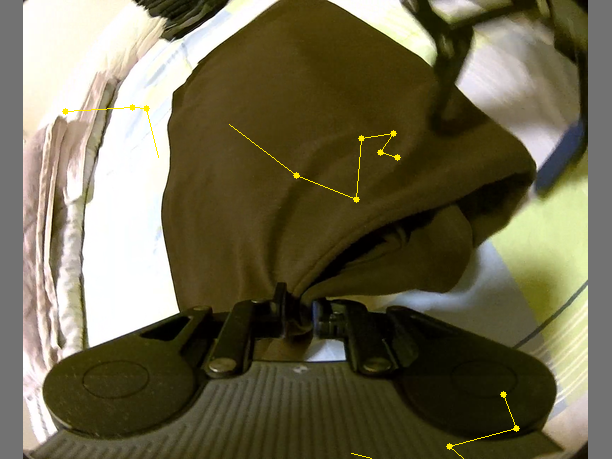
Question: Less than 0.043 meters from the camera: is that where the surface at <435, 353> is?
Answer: no

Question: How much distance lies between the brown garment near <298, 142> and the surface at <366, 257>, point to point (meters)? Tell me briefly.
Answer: Straight line: 0.123 meters.

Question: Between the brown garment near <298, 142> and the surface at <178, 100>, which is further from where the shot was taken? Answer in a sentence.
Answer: The farther one is the surface at <178, 100>.

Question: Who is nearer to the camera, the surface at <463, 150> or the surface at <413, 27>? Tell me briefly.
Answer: The surface at <463, 150>, by the look of it.

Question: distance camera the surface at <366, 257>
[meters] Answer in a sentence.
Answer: The camera is 0.164 meters from the surface at <366, 257>.

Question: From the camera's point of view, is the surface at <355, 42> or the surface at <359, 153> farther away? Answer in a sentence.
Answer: It would be the surface at <355, 42>.

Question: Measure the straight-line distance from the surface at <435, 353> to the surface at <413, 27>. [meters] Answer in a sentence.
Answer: They're about 0.330 meters apart.

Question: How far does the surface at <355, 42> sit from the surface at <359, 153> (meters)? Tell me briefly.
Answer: Somewhere around 0.153 meters.

